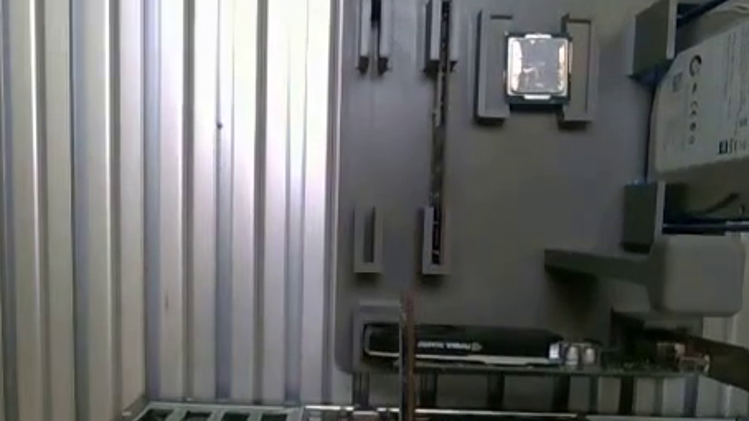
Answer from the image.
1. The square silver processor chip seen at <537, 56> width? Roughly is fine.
Probably around 3 centimetres.
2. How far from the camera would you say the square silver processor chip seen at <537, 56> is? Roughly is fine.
Depth: 34 centimetres.
